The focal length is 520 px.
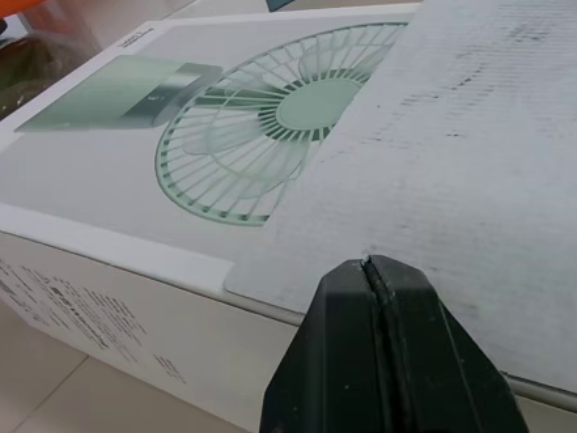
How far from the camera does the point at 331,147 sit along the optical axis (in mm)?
140

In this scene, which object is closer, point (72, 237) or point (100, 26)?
point (72, 237)

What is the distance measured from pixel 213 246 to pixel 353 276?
4.9 cm

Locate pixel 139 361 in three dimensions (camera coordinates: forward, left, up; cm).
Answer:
(18.9, 5.3, -5.2)

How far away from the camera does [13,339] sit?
25.1 centimetres

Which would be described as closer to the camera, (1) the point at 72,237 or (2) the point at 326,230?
(2) the point at 326,230

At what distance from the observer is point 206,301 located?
0.392ft

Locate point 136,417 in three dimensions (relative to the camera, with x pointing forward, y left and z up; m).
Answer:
(0.195, 0.057, -0.076)

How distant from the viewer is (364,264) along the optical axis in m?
0.098

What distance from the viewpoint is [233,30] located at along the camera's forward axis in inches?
9.37

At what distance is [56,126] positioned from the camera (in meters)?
0.213

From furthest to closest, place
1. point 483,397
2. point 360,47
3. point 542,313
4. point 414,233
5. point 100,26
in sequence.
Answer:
1. point 100,26
2. point 360,47
3. point 414,233
4. point 542,313
5. point 483,397

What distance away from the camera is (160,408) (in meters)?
0.195

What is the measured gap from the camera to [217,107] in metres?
0.183

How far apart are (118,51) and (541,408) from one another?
24.3 centimetres

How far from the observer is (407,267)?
0.093 m

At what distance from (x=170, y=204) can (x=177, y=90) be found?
73 millimetres

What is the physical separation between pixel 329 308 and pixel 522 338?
3.6 cm

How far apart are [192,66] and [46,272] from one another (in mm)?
100

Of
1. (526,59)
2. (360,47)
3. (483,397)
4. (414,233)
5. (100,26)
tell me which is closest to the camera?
(483,397)

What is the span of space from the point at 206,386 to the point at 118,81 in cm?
13.6

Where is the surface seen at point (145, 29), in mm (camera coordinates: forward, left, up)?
(276, 72, 95)

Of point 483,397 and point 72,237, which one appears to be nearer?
point 483,397
